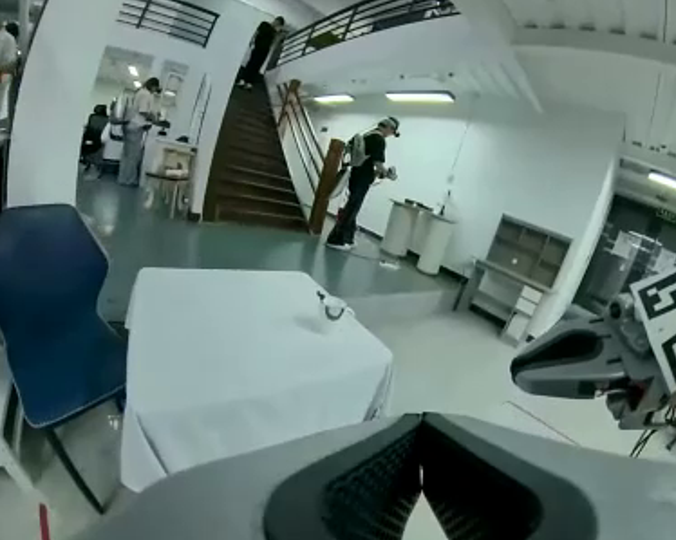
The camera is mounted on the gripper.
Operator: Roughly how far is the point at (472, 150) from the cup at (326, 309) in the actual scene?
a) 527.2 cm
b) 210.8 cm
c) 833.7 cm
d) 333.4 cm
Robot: d)
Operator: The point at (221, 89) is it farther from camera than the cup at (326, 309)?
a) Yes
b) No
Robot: a)
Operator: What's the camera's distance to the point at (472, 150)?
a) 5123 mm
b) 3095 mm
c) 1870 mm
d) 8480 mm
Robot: b)
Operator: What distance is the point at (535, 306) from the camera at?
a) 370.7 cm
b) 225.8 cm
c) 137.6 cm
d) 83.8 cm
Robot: b)
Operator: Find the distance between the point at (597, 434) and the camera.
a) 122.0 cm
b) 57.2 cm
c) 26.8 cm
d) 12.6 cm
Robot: a)
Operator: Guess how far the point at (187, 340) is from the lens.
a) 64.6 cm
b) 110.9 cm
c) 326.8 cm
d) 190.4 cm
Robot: a)
